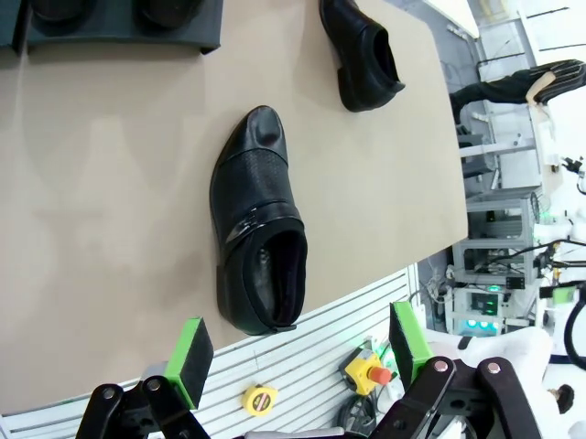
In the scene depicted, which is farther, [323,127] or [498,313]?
[498,313]

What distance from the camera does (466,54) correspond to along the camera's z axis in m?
3.157

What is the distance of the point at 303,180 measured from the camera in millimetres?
472

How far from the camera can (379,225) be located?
0.573m

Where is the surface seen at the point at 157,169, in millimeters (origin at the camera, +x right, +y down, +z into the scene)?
(-153, -62, 348)

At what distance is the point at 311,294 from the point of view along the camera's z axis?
0.477 m

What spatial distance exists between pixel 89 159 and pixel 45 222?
0.267ft

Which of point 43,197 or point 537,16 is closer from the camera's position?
point 43,197

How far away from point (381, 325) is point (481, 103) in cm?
343.2

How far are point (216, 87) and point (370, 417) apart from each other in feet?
2.577

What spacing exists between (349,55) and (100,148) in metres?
0.393

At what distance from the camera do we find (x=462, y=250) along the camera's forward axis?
7.459 ft

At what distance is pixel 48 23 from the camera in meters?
0.208

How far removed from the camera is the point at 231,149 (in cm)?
37.9

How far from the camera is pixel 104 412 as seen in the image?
77 millimetres

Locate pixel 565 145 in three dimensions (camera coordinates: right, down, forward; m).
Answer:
(2.764, -0.803, 2.516)

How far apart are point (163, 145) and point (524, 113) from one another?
3.760 m

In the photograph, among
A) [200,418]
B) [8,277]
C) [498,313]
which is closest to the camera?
[8,277]

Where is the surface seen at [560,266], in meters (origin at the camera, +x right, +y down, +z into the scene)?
(1.968, 0.309, 1.884)

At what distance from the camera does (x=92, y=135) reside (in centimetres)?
30.2

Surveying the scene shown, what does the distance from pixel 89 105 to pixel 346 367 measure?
692 mm

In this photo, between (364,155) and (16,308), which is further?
(364,155)

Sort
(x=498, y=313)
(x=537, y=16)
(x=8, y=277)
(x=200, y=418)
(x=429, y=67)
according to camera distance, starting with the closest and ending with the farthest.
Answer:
1. (x=8, y=277)
2. (x=200, y=418)
3. (x=429, y=67)
4. (x=498, y=313)
5. (x=537, y=16)
